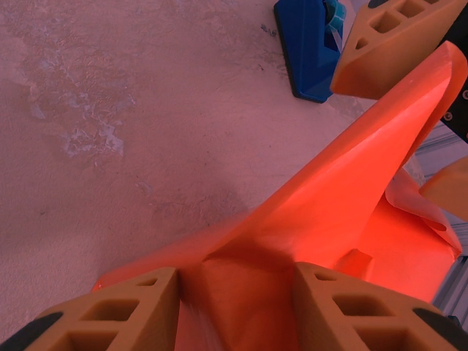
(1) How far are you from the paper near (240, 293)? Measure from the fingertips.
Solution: 1.5 cm
